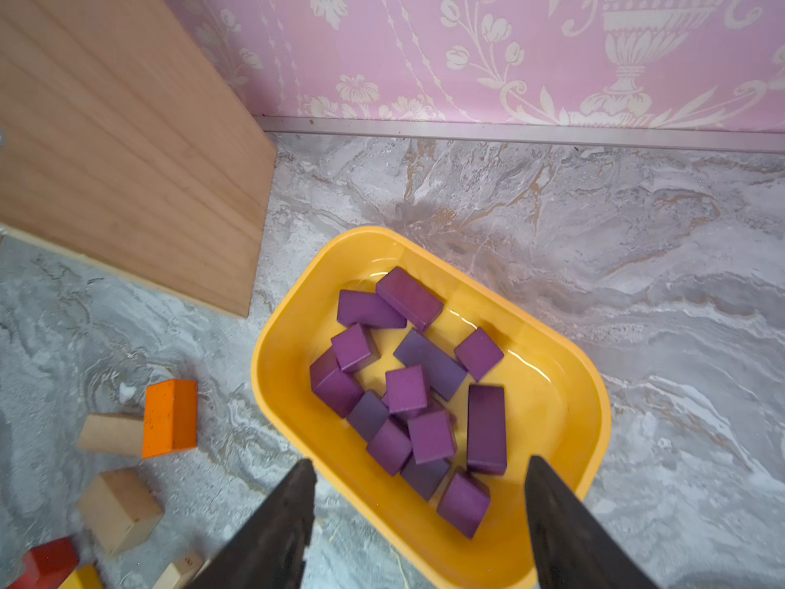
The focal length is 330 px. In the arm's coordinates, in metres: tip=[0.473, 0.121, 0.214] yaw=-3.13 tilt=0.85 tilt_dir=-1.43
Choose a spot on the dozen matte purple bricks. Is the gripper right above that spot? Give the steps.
Dozen matte purple bricks: at (428, 398)
Where the gripper would land: (447, 449)
Error right in the picture ≈ -0.015 m
Error up in the picture ≈ 0.033 m
Picture right, in the arm's axes = (cos(yaw), sin(yaw)) = (cos(-3.13), sin(-3.13)) = (-1.000, -0.012)
Picture up, in the arm's axes = (-sin(yaw), cos(yaw)) = (0.012, -1.000)
Move = error right * picture right + error up * picture up = -0.015 * (-1.000, -0.012) + 0.033 * (0.012, -1.000) = (0.015, -0.033) m
Target = tip + move = (0.473, 0.121) + (0.015, -0.033) = (0.488, 0.088) m
Distance to move = sqrt(0.015^2 + (-0.033)^2) = 0.036 m
Lined up (within 0.02 m)? 0.036 >= 0.02, so no
